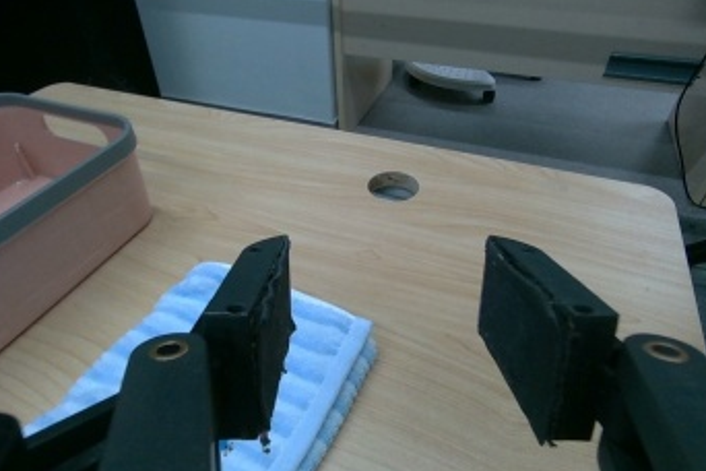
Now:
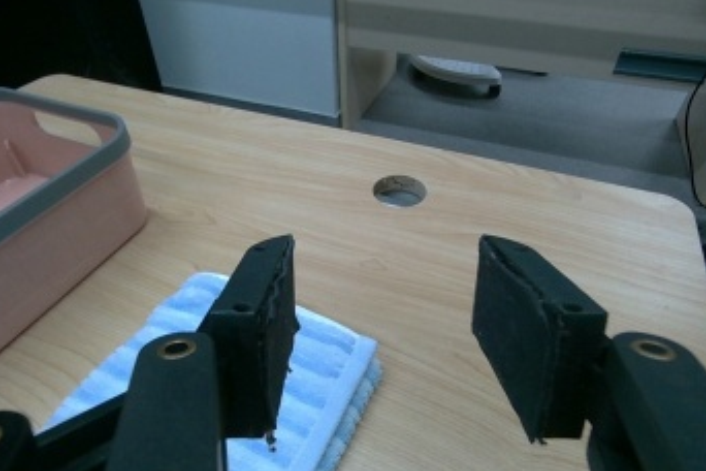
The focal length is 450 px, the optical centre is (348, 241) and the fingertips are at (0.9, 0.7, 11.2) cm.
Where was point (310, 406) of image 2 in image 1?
[309, 382]
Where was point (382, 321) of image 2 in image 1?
[377, 305]
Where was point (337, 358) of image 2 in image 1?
[334, 337]
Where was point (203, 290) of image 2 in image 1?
[207, 278]
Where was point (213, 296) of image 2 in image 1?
[214, 288]
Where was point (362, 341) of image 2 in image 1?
[358, 322]
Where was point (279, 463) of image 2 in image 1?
[281, 434]
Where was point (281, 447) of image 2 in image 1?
[282, 419]
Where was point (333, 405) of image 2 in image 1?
[331, 381]
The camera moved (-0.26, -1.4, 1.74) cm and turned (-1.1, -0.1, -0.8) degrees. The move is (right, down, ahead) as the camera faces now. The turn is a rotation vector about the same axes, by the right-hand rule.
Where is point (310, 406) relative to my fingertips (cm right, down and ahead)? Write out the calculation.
Match in image 1: (309, 382)
Lens distortion: small
Corrected for the turn = (309, 382) rotated by (1.1, 0.1, 0.8) degrees = (308, 372)
Disparity in y = 372 − 406 = -34 px
Pixels from centre = 372 − 241 = 131 px
Depth = (focal length × move down − pixels from centre × move ahead) / disparity = (450 × (-1.4) − 131 × 1.74) / (-34) = (-630 − 227.94) / (-34) = -857.94 / (-34) = 25.2 cm
Right of the camera = (x − centre x) × depth / focal length = (310 − 348) × 25.2 / 450 = -2.1 cm
Down from the camera = (y − centre y) × depth / focal length = (406 − 241) × 25.2 / 450 = 9.2 cm
From the fingertips = (right, down, depth) − fingertips = (-2.1, 9.2, 25.2) − (0.9, 0.7, 11.2) = (-3.0, 8.5, 14.0) cm
Would closing now pinch that exact spot? no
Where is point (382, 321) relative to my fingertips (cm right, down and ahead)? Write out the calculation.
Match in image 1: (377, 305)
Lens distortion: small
Corrected for the turn = (377, 305) rotated by (1.1, 0.1, 0.8) degrees = (377, 297)
Disparity in y = 297 − 321 = -24 px
Pixels from centre = 297 − 241 = 56 px
Depth = (focal length × move down − pixels from centre × move ahead) / disparity = (450 × (-1.4) − 56 × 1.74) / (-24) = (-630 − 97.44) / (-24) = -727.44 / (-24) = 30.3 cm
Right of the camera = (x − centre x) × depth / focal length = (382 − 348) × 30.3 / 450 = 2.3 cm
Down from the camera = (y − centre y) × depth / focal length = (321 − 241) × 30.3 / 450 = 5.4 cm
From the fingertips = (right, down, depth) − fingertips = (2.3, 5.4, 30.3) − (0.9, 0.7, 11.2) = (1.4, 4.7, 19.1) cm
Would closing now pinch that exact spot? no
